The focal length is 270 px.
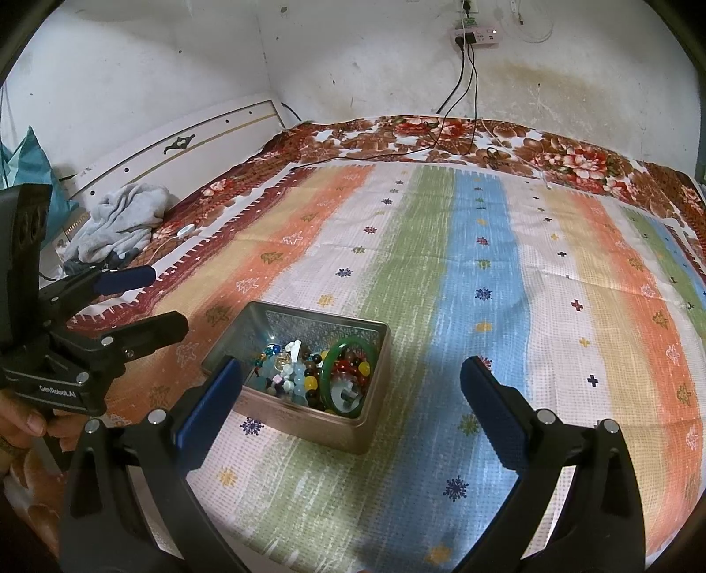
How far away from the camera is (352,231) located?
1.525 ft

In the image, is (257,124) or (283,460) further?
(257,124)

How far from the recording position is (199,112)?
2.635 feet

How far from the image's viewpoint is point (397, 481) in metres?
0.170

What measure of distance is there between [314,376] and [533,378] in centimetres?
21.8

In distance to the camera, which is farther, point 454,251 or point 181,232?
point 181,232

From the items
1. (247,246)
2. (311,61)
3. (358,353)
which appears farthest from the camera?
(311,61)

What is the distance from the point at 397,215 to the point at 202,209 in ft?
1.777

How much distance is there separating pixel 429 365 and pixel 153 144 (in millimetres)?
1071

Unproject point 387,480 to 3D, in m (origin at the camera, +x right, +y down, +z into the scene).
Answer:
(0.027, 0.153, 0.172)

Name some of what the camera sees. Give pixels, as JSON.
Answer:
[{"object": "green bangle", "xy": [326, 379]}]

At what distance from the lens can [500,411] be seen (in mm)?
74

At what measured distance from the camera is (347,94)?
1.009m

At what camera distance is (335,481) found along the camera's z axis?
0.176 metres

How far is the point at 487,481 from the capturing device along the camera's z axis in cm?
15.4

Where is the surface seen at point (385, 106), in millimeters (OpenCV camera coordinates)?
(141, -777, 990)

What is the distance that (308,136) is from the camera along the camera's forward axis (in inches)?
39.20

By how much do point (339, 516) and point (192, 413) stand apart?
167mm
